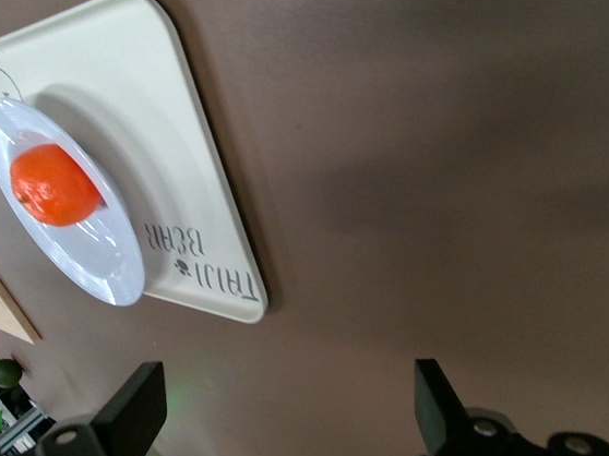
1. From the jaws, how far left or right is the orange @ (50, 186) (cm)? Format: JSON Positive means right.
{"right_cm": -21.3}
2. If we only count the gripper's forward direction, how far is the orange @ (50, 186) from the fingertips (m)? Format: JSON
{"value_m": 0.199}
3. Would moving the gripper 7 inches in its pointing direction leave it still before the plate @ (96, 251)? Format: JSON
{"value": true}
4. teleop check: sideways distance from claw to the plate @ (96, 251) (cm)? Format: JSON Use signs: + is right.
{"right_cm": -23.1}
